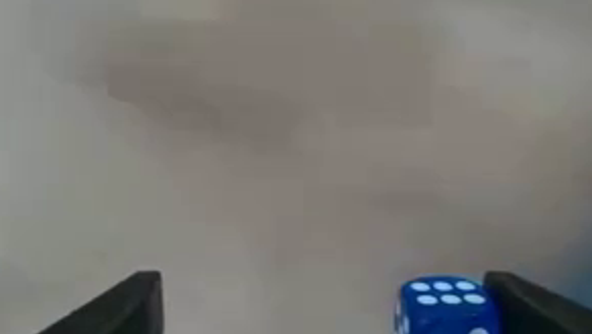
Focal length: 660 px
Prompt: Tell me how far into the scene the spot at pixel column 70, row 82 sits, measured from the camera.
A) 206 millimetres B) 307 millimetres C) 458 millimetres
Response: A

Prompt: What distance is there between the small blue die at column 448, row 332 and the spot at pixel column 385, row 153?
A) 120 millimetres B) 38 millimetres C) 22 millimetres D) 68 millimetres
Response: A

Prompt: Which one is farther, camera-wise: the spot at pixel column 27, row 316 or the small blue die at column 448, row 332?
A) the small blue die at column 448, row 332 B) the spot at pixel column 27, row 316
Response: B

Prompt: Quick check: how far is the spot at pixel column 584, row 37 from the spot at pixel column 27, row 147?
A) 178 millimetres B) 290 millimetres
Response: A

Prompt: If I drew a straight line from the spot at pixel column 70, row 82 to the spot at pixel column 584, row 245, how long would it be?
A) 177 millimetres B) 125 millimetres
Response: A

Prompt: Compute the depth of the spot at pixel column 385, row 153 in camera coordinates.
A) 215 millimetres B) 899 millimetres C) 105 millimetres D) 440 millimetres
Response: A

